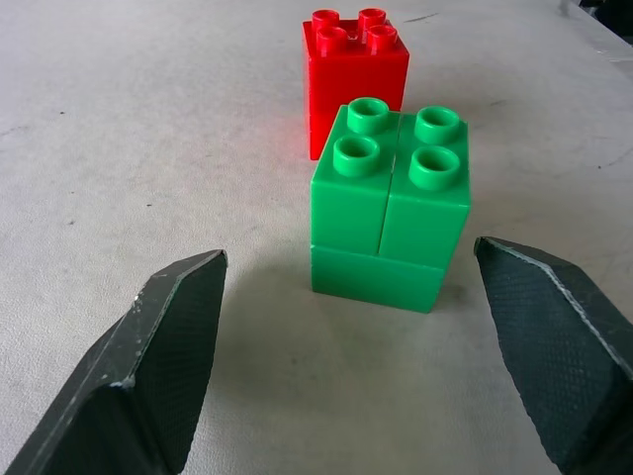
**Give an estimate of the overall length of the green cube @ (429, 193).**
about 1.4 inches

